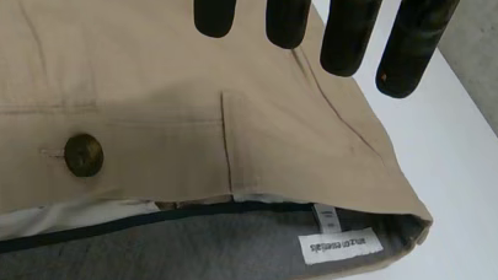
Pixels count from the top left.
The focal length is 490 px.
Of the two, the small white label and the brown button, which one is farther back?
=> small white label
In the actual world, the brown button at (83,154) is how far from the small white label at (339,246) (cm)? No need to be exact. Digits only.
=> 17
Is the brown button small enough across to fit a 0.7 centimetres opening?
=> no
